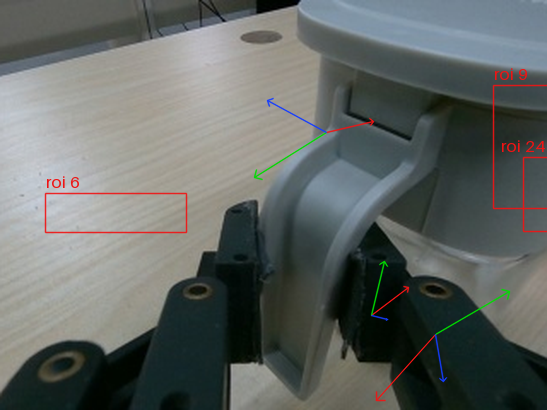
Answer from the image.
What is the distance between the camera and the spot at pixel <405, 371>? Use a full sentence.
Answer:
The spot at pixel <405, 371> appears at a camera distance of 7.4 cm.
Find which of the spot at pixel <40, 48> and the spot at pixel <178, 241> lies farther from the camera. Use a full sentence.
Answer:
Of the spot at pixel <40, 48> and the spot at pixel <178, 241>, the one with the larger depth is the spot at pixel <40, 48>.
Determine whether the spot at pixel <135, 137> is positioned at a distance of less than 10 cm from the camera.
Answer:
nope
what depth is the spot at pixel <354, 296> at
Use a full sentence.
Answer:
From where the picture was taken, the spot at pixel <354, 296> is about 7.9 cm away.
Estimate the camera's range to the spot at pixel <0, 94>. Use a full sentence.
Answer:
The range from the camera to the spot at pixel <0, 94> is 31.6 cm.
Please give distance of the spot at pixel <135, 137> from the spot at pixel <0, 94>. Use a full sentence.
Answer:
Taking depth into account, the spot at pixel <135, 137> and the spot at pixel <0, 94> are 16.0 cm apart.
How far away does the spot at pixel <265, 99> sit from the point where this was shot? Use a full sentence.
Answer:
The picture puts the spot at pixel <265, 99> at a depth of 30.3 cm.
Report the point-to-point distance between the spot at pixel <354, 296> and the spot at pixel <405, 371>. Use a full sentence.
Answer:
The Euclidean distance from the spot at pixel <354, 296> to the spot at pixel <405, 371> measures 1.7 cm.
